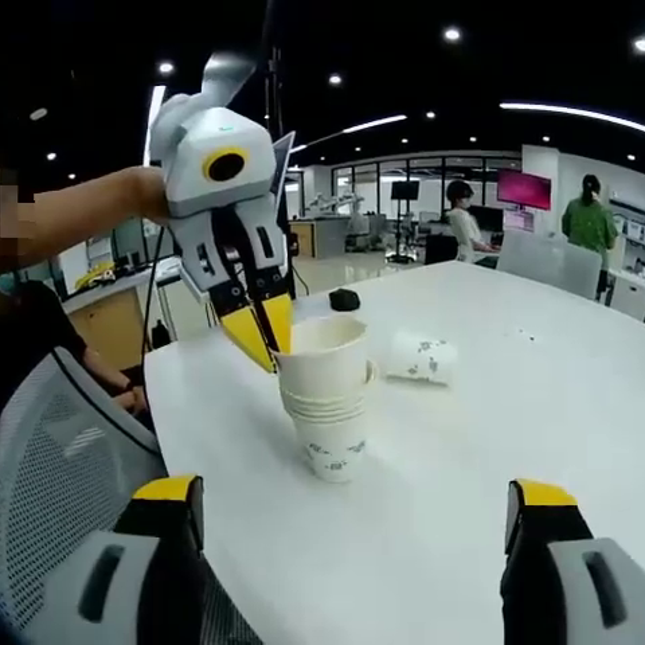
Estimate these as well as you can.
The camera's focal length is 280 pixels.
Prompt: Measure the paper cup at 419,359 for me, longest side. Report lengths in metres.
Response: 0.081 m

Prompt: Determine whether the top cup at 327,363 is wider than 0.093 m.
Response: no

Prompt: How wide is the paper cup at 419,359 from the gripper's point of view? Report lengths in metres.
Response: 0.052 m

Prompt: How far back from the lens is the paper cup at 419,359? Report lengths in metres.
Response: 0.338 m

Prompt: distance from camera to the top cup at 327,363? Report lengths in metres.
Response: 0.169 m

